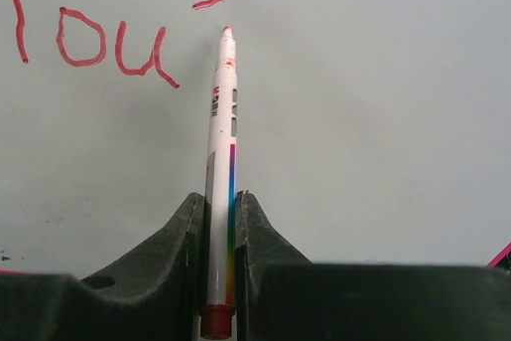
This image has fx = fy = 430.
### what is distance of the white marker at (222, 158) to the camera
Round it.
Approx. 15 cm.

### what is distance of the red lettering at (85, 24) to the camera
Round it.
Approx. 20 cm.

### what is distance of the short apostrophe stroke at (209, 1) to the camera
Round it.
Approx. 19 cm.

